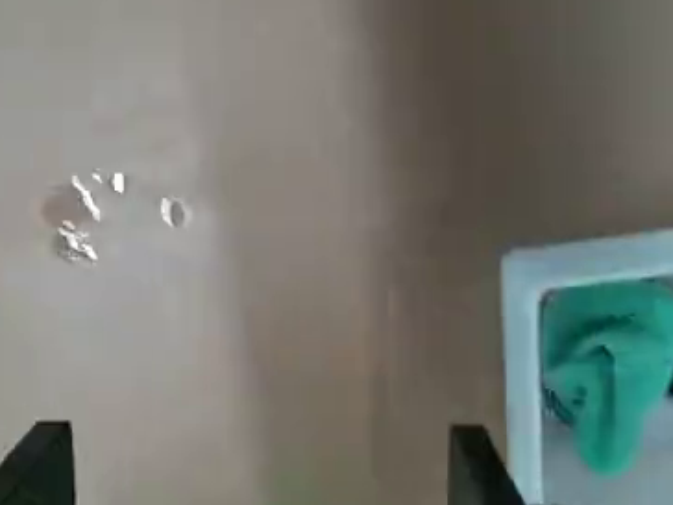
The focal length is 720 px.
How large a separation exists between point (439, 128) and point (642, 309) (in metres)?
0.230

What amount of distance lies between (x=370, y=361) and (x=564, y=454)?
20.3cm

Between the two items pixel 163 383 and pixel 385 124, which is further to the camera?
pixel 163 383

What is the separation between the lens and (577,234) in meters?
0.611

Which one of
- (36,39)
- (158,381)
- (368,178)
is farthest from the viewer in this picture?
(158,381)

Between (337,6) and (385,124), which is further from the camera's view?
(385,124)

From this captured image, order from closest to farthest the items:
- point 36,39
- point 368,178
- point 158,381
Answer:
1. point 36,39
2. point 368,178
3. point 158,381

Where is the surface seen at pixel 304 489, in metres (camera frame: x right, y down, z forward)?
(-0.031, 0.219, 0.679)

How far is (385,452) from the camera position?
2.207 feet

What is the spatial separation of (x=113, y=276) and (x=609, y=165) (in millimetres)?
416

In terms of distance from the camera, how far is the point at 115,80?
1.728ft

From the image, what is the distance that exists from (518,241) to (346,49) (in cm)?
21.6

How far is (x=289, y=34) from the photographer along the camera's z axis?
0.528m

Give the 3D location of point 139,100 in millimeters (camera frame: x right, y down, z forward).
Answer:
(-150, -115, 534)

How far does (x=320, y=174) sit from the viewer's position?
57.0 cm

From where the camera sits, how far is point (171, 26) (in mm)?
517

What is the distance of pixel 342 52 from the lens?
53.7 cm

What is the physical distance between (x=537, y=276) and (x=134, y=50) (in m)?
0.347

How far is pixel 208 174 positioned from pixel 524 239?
267 mm

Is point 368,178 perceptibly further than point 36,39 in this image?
Yes

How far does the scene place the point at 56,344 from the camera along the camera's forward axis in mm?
601

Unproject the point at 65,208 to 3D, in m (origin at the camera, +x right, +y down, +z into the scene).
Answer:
(-0.215, -0.035, 0.558)

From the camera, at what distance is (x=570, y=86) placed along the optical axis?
1.851 ft
